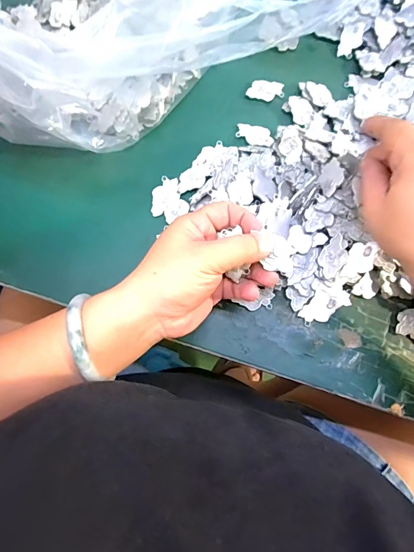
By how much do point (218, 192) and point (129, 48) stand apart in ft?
0.425

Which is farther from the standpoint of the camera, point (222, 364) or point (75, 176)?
point (222, 364)

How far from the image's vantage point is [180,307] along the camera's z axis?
9.54 inches

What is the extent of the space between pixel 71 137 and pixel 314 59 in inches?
10.45

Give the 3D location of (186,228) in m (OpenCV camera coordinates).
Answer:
(-0.014, -0.034, 0.261)

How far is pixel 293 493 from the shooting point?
7.09 inches

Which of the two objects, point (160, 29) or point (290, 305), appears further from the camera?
point (290, 305)

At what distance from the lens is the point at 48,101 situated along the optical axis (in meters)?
0.268

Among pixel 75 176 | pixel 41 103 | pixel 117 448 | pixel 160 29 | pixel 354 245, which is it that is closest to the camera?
pixel 117 448

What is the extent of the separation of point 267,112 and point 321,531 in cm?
34.5

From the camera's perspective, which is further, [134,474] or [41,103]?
[41,103]

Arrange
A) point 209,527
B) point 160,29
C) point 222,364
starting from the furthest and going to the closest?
point 222,364 → point 160,29 → point 209,527

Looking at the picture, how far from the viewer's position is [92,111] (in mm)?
340

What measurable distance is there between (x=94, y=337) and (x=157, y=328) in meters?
0.041

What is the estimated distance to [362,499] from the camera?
7.12 inches

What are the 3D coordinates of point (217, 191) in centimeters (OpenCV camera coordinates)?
(1.0, -7.4, 32.3)

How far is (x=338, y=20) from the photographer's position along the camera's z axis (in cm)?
38.4

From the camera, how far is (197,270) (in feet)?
0.775

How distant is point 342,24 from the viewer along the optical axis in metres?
0.385

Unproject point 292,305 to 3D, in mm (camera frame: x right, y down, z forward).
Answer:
(74, 25, 320)

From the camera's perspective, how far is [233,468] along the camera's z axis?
0.610ft

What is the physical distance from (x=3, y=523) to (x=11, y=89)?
25.3 centimetres

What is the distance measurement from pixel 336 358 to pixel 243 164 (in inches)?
7.42
